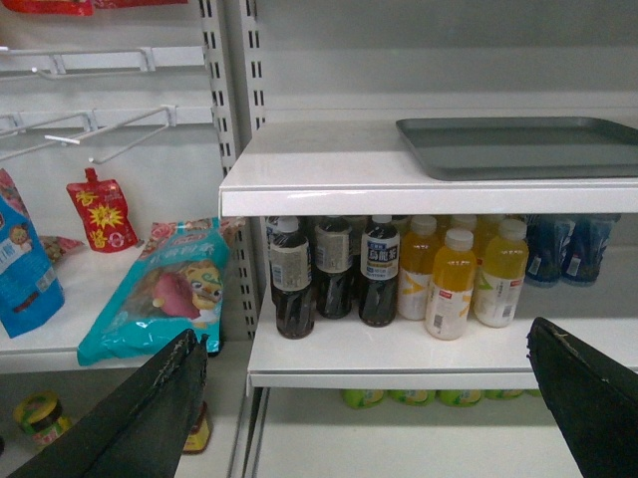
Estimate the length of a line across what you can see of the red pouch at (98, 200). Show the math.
Physical size ≈ 17.2 cm
Opposite edges: (86, 169), (118, 250)
Size in the image = √((118 − 86)² + (250 − 169)²) = 87 px
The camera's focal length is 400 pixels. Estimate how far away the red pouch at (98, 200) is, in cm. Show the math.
Distance from the camera = focal length × physical size ÷ size in the image = 400 × 17.2 ÷ 87 = 79.1 cm
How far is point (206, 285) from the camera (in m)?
0.663
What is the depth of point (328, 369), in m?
0.624
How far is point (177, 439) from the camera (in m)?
0.087
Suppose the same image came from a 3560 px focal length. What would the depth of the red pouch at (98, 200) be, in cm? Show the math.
Distance from the camera = focal length × physical size ÷ size in the image = 3560 × 17.2 ÷ 87 = 703.8 cm
